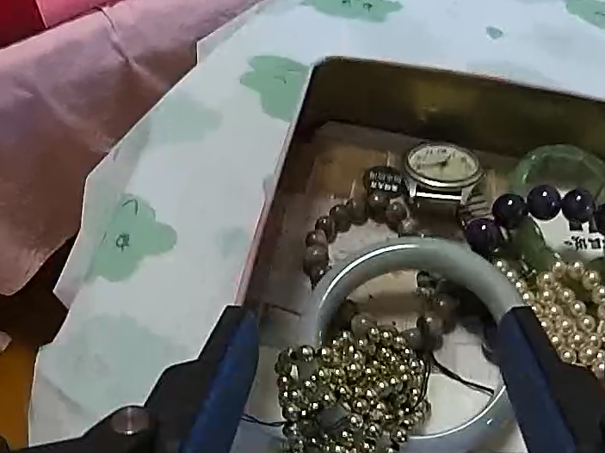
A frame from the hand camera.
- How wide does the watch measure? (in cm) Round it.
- around 3 cm
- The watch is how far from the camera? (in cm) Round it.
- around 21 cm
